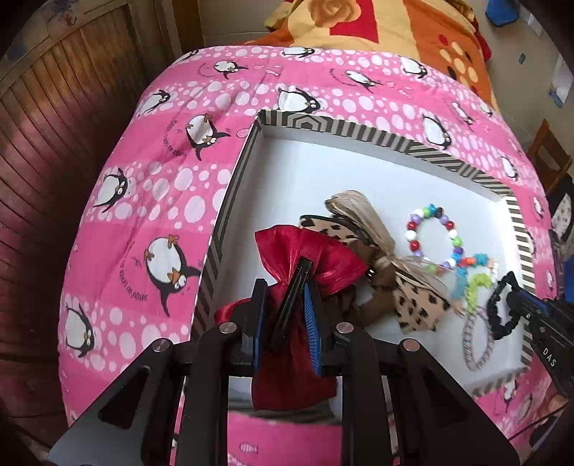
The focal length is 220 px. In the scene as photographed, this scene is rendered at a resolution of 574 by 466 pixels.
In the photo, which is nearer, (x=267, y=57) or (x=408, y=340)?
(x=408, y=340)

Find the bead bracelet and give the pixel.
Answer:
(432, 237)

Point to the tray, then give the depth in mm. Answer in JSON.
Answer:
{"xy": [230, 201], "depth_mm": 144}

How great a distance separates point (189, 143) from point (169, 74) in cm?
17.4

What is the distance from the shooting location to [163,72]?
0.817 ft

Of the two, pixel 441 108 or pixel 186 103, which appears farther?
pixel 441 108

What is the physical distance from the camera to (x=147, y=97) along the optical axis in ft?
0.72

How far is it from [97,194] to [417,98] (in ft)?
1.37

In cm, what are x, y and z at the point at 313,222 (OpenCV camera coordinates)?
(2.1, -0.9, 15.7)

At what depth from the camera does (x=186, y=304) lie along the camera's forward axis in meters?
0.14

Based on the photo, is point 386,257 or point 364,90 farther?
point 364,90

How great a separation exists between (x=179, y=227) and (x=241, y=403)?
0.14 meters

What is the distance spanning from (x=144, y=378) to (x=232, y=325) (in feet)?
0.13

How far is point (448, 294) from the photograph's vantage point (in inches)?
5.83

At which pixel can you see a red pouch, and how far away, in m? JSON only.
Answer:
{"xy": [328, 256], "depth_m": 0.123}

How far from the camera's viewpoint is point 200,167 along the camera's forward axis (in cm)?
18.7

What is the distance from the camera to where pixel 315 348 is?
0.237 ft

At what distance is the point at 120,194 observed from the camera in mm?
164

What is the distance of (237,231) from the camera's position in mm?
157

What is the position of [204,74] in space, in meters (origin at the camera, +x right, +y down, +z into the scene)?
(-0.109, -0.222, 0.232)
